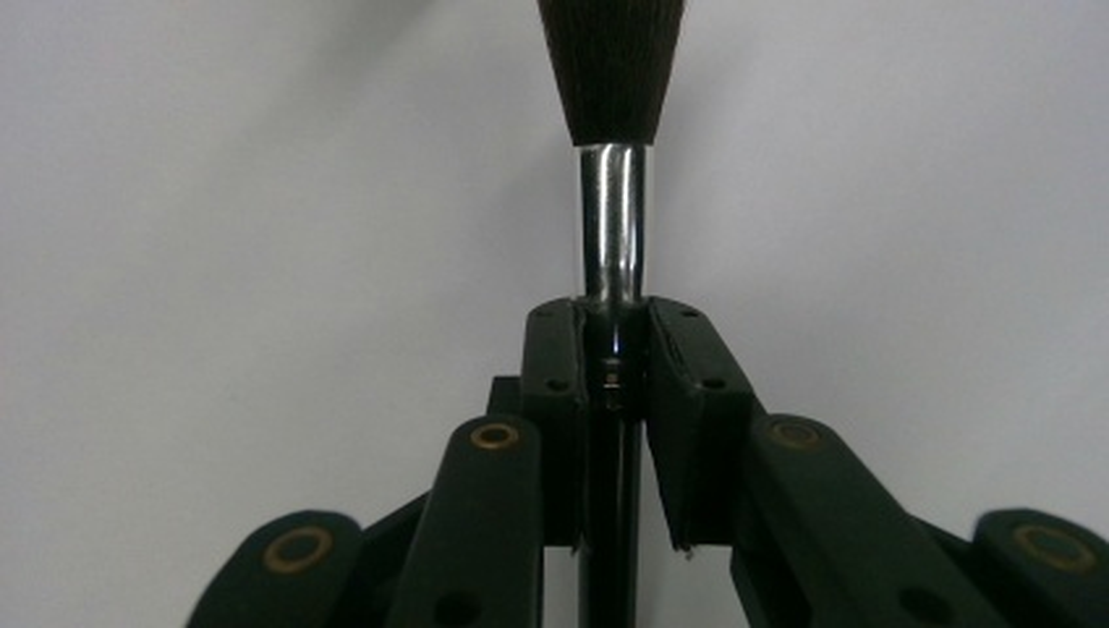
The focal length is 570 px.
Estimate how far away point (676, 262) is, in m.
0.129
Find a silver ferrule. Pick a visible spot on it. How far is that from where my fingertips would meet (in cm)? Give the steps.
Where the fingertips would meet: at (604, 351), depth ~ 11.4 cm
Silver ferrule: at (613, 163), depth ~ 8.4 cm
Forward = object depth - fingertip depth = 8.4 - 11.4 = -3.0 cm
Right of the fingertips ~ -0.1 cm
Down from the fingertips ~ -3.0 cm
Straight-line distance = sqrt(forward**2 + right**2 + down**2) = sqrt((-3.0)**2 + (-0.1)**2 + (-3.0)**2) = 4.2 cm
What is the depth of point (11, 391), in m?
0.138
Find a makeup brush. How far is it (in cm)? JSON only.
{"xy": [610, 35], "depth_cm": 8.0}
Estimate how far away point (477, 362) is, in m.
0.131
